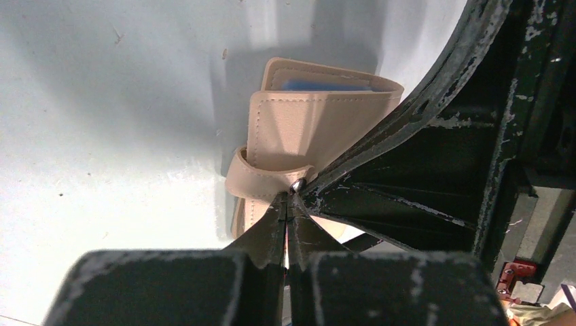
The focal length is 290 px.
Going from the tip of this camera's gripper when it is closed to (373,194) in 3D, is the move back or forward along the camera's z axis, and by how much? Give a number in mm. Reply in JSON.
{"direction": "back", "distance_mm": 26}

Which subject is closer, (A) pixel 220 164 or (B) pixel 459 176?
(B) pixel 459 176

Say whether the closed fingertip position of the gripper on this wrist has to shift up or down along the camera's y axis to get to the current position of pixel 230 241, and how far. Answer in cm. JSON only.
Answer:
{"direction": "down", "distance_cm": 2.7}

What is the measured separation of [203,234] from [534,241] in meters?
0.141

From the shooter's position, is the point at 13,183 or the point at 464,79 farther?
the point at 13,183

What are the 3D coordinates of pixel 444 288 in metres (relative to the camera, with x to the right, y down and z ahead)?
(0.017, 0.014, 0.031)

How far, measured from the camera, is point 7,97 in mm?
91

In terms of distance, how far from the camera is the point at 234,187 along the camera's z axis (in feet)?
0.460

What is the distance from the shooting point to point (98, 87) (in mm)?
100

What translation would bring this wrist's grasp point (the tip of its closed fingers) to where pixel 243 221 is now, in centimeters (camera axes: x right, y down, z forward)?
(-2.4, 1.3, 1.1)

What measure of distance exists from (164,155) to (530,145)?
5.01 inches

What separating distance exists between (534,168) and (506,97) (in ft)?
0.073

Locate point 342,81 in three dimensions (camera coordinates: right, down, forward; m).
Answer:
(0.026, -0.040, 0.142)

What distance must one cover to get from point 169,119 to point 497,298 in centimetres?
11.6

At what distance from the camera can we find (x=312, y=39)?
12.6cm

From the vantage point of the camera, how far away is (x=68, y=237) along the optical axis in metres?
0.124

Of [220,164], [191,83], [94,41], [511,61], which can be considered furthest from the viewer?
[220,164]

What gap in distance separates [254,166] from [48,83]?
0.259 feet

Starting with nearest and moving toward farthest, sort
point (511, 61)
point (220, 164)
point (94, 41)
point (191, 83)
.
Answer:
point (511, 61)
point (94, 41)
point (191, 83)
point (220, 164)

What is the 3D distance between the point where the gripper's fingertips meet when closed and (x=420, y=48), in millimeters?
110

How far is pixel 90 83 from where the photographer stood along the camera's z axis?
98 mm

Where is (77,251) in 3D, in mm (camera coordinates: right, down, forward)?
(-96, 40, 130)

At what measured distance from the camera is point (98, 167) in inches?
4.50

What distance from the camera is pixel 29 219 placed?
0.113 metres

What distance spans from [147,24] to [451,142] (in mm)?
108

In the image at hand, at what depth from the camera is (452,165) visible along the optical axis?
0.330ft
